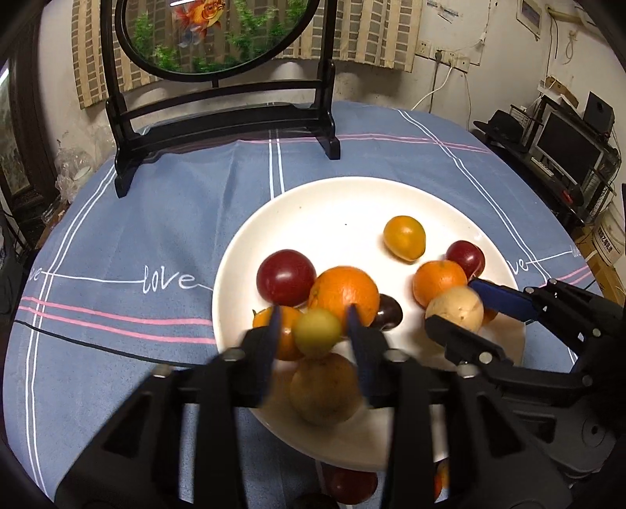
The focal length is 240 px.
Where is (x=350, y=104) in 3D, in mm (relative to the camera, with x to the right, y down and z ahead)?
(89, -343, 498)

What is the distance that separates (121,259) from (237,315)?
16.1 cm

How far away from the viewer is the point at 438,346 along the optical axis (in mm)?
159

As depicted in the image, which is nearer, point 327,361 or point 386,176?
point 327,361

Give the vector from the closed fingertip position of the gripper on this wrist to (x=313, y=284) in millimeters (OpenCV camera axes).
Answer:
(1, -11, 29)

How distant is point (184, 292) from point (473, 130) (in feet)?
4.933

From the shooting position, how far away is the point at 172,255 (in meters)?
0.194

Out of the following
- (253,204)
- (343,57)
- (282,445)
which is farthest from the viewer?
(343,57)

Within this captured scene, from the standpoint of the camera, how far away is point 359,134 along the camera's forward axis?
0.389 m

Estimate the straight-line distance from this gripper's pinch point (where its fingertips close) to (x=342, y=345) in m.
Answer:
0.050

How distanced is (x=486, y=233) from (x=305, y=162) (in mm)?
267

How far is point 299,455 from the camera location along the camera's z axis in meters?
0.110

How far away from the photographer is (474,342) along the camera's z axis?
0.312 feet

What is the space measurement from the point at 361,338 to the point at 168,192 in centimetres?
29.2

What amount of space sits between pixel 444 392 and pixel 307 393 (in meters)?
0.075

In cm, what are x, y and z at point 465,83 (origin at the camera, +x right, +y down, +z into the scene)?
(77.5, -84.0, 82.6)

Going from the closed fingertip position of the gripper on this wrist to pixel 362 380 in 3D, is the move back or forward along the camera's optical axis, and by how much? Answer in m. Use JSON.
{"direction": "back", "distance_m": 0.056}

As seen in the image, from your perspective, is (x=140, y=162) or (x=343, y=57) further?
(x=343, y=57)

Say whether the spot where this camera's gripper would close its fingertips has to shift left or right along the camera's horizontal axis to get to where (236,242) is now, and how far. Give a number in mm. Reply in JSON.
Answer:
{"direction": "left", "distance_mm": 59}

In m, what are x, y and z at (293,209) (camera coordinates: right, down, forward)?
(-0.018, -0.036, 0.221)

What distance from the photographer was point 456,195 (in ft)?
0.951

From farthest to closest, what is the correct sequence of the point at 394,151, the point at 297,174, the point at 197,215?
the point at 394,151 > the point at 297,174 > the point at 197,215

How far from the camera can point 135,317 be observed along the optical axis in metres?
0.159

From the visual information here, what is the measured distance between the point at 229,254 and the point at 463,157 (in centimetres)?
43.5

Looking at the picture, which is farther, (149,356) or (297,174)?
(297,174)

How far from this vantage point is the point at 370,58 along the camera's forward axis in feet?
2.113

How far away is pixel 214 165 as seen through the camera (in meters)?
0.307
